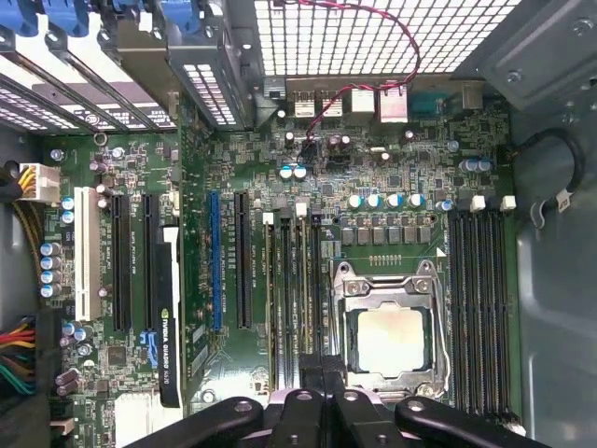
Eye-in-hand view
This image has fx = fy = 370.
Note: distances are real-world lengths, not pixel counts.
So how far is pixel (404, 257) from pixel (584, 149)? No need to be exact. It's about 12 cm.
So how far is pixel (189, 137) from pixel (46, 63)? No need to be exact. It's about 7 cm.
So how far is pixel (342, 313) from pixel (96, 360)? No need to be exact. It's about 17 cm.
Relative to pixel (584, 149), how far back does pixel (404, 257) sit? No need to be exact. I'd say 6 cm.
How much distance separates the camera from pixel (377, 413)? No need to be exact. Approximately 11 cm.
